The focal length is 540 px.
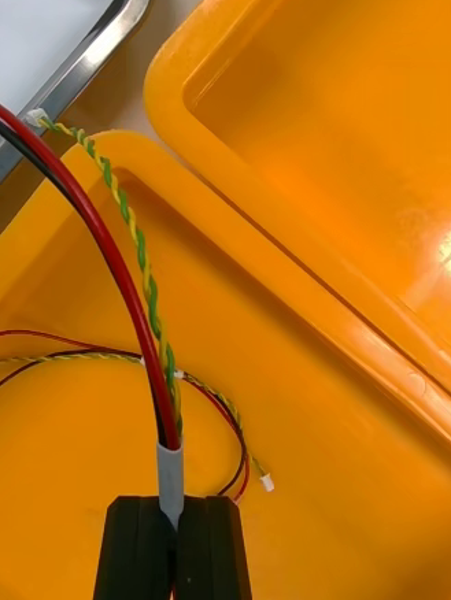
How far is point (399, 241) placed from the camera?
29.1 centimetres

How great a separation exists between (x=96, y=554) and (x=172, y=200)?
21.9 centimetres

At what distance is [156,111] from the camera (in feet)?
0.663

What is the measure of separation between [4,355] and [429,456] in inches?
9.50

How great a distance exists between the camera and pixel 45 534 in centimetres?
30.9

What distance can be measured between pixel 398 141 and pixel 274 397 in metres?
0.150

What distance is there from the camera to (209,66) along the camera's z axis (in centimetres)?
20.7

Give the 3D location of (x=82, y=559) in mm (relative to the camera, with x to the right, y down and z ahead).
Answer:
(-82, 148, 315)

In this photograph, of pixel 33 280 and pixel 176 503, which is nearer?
pixel 176 503

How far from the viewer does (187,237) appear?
11.00 inches

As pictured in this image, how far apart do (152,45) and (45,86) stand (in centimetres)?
5.7

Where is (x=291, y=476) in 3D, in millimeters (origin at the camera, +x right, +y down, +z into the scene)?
(36, 97, 315)

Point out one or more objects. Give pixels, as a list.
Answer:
- cable (98, 223)

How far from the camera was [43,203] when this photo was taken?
20.5cm

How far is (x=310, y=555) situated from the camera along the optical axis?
328mm

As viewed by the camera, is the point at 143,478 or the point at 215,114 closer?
the point at 215,114

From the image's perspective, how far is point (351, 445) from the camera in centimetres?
31.5

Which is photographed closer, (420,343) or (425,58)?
(420,343)
